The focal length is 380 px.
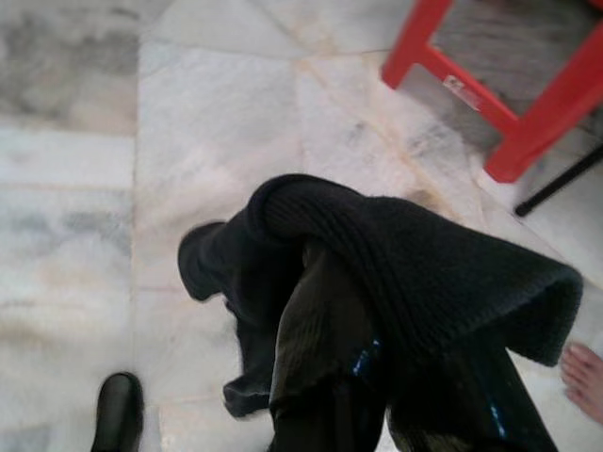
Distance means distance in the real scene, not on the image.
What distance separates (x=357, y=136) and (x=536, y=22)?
501mm

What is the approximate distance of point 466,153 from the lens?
0.727 m

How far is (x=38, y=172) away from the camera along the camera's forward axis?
70.2 centimetres

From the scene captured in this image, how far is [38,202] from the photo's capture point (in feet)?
2.249

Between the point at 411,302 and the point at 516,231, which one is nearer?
the point at 411,302

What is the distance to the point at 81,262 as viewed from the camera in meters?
0.658

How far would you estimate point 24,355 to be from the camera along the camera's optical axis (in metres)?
0.620

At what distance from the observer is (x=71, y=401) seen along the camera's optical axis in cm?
60.2

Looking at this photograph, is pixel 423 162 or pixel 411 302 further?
pixel 423 162

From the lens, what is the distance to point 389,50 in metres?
0.790

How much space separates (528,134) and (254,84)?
501 millimetres

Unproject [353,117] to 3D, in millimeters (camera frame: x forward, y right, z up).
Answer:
(744, 103, 211)

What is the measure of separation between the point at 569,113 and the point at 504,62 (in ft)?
1.051

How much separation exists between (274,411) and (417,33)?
2.285ft

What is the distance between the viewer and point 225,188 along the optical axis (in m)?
0.696

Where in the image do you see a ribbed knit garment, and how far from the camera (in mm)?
(396, 283), 58 mm

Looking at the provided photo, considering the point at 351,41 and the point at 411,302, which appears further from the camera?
the point at 351,41

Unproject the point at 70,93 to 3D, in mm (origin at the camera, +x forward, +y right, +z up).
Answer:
(753, -461, 263)
